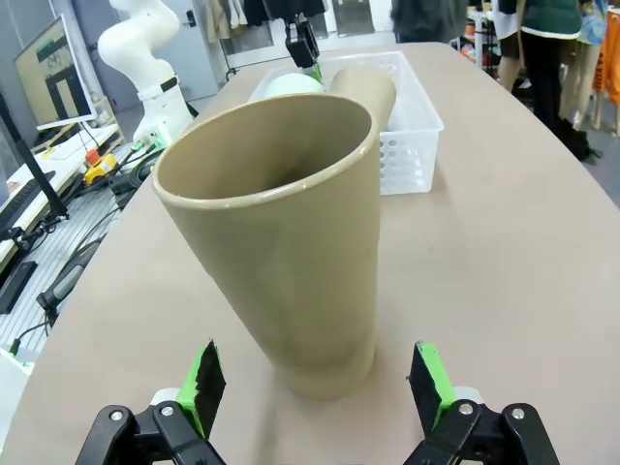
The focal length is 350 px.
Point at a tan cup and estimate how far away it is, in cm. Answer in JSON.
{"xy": [302, 236], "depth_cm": 10.6}
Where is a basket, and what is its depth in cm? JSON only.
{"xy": [410, 138], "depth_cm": 29.0}
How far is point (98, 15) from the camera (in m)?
3.216
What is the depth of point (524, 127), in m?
0.406
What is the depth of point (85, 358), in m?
0.259
